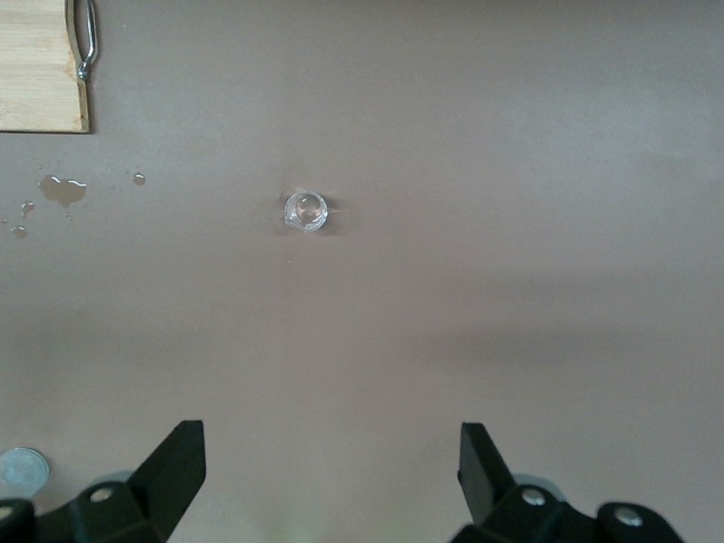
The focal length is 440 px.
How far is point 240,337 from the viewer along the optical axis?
60.2cm

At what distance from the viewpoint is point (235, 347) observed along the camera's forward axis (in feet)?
1.99

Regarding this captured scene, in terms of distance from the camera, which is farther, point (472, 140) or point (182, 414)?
point (182, 414)

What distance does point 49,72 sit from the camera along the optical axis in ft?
1.68

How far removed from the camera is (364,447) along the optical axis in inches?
25.23

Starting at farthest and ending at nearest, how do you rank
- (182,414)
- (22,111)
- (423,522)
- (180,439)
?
1. (423,522)
2. (182,414)
3. (22,111)
4. (180,439)

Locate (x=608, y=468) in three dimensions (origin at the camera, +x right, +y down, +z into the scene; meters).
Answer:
(0.369, 0.296, 0.657)

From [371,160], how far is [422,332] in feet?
0.79

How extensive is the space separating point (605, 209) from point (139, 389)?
68.6 cm

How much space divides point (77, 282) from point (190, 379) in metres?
0.20

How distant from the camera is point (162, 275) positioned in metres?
0.58

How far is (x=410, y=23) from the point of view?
52.3 cm

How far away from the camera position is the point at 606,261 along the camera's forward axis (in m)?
0.59

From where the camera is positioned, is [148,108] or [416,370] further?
[416,370]

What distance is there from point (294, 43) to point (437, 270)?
0.34 m

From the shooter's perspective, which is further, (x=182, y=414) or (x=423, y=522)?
(x=423, y=522)

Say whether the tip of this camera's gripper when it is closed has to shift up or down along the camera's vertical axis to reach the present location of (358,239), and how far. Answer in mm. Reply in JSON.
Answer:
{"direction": "up", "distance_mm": 105}

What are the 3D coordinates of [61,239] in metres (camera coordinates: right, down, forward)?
(-0.398, -0.045, 0.570)

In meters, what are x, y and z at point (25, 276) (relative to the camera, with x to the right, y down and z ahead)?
(-0.453, 0.004, 0.579)

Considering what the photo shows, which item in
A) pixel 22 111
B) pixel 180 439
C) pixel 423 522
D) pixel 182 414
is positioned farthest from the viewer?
pixel 423 522

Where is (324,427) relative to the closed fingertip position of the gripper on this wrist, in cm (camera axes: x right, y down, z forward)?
(-4.8, 16.3, 46.9)

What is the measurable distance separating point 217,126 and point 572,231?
1.573 ft

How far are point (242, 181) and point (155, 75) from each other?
163 mm

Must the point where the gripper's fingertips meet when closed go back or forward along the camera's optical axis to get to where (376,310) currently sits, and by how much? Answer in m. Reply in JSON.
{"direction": "forward", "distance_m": 0.434}

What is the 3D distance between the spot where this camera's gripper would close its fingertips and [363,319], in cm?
43.6

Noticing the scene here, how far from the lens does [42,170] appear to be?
551 mm

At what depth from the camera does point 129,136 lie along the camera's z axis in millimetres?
545
